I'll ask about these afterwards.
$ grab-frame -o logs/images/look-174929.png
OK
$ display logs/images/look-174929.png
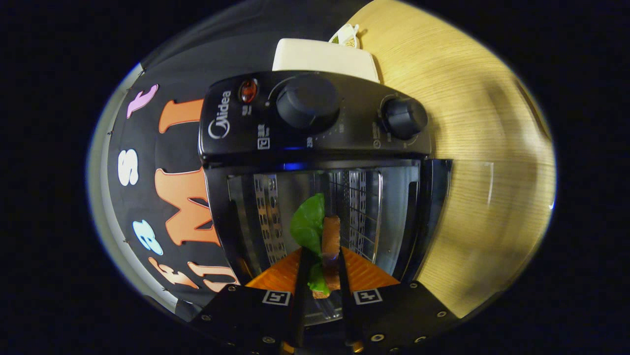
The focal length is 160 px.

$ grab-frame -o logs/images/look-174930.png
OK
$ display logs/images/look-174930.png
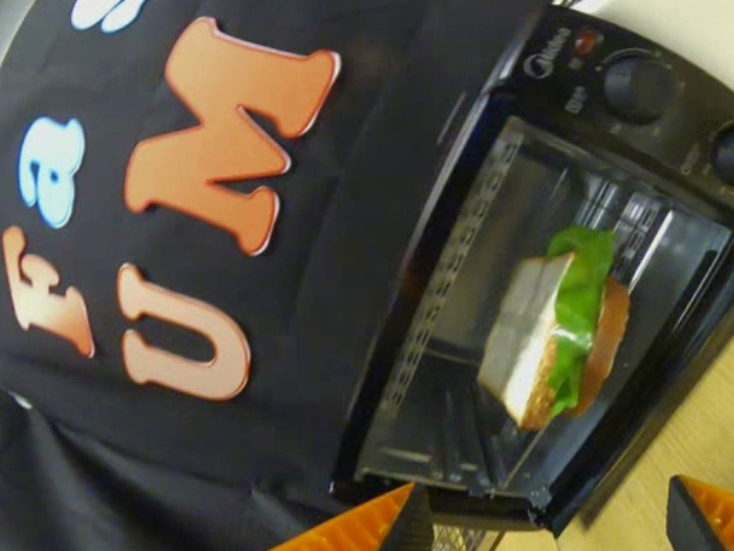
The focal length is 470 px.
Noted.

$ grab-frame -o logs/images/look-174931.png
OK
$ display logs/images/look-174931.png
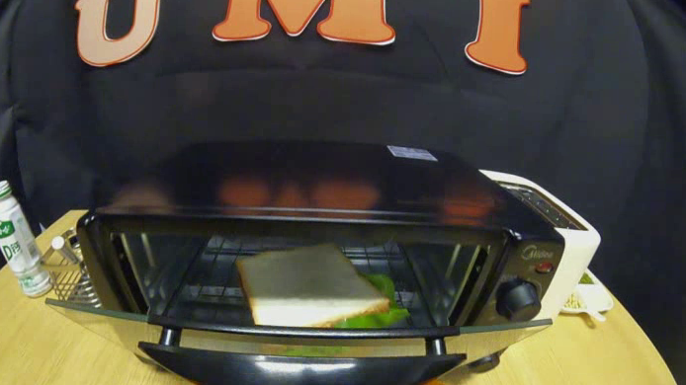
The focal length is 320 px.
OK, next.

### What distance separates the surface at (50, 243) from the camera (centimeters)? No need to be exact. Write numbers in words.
forty centimetres

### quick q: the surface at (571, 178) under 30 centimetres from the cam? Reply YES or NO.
NO

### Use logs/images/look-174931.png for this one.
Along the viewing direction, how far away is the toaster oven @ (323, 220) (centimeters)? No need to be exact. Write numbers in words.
eighteen centimetres

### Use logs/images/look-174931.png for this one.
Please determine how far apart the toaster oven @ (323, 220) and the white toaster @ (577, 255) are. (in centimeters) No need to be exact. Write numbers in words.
thirty centimetres

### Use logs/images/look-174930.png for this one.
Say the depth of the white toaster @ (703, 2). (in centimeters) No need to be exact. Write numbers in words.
twenty centimetres

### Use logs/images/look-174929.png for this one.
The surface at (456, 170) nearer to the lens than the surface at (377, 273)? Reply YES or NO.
NO

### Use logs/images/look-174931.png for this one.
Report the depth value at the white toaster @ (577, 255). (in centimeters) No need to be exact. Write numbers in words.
twenty-nine centimetres

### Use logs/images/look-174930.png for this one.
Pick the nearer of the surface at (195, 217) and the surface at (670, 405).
the surface at (670, 405)

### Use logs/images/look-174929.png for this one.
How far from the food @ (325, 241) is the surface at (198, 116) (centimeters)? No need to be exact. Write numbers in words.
sixty-two centimetres

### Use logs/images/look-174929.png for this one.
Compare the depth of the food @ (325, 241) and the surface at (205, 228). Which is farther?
the surface at (205, 228)

